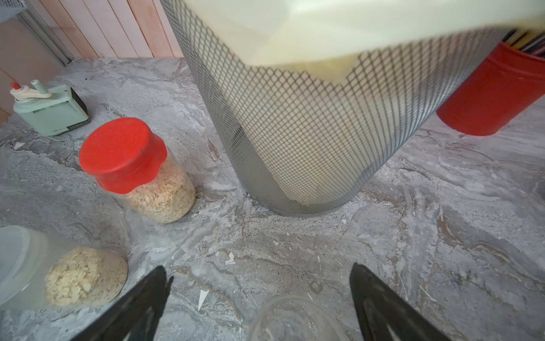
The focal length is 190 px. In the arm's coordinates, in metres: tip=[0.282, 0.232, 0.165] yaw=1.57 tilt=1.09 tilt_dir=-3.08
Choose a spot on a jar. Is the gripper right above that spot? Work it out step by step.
Jar: at (133, 166)
Where the gripper would land: (277, 298)
Error right in the picture ~ -0.121 m
Error up in the picture ~ 0.088 m
Picture right, in the arm's axes = (cos(yaw), sin(yaw)) = (cos(1.57), sin(1.57)) = (0.001, 1.000)
Picture up, in the arm's axes = (-sin(yaw), cos(yaw)) = (-1.000, 0.001)
Move = error right * picture right + error up * picture up = -0.121 * (0.001, 1.000) + 0.088 * (-1.000, 0.001) = (-0.088, -0.121) m
Target = tip + move = (0.282, 0.232) + (-0.088, -0.121) = (0.194, 0.111) m
Length of the move = sqrt((-0.088)**2 + (-0.121)**2) = 0.150 m
Lined up (within 0.02 m)? 0.150 >= 0.02, so no
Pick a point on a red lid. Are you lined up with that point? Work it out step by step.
Red lid: at (122, 153)
Where the gripper would land: (277, 298)
Error right in the picture ~ -0.133 m
Error up in the picture ~ 0.098 m
Picture right, in the arm's axes = (cos(yaw), sin(yaw)) = (cos(1.57), sin(1.57)) = (0.001, 1.000)
Picture up, in the arm's axes = (-sin(yaw), cos(yaw)) = (-1.000, 0.001)
Move = error right * picture right + error up * picture up = -0.133 * (0.001, 1.000) + 0.098 * (-1.000, 0.001) = (-0.098, -0.133) m
Target = tip + move = (0.282, 0.232) + (-0.098, -0.133) = (0.184, 0.099) m
Length of the move = sqrt((-0.098)**2 + (-0.133)**2) = 0.165 m
Lined up (within 0.02 m)? 0.165 >= 0.02, so no
